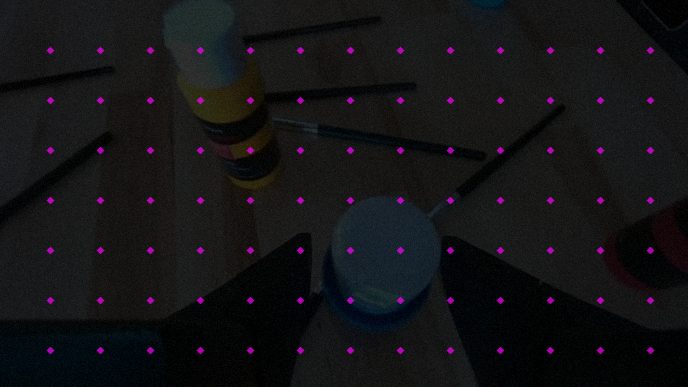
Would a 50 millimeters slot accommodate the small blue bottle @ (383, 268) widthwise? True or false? True
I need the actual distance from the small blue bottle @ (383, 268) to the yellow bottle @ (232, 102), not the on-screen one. 97 millimeters
